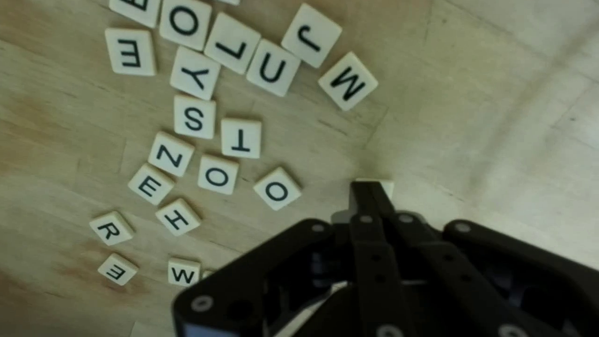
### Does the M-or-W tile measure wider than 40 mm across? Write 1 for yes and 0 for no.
0

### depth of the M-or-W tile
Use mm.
145 mm

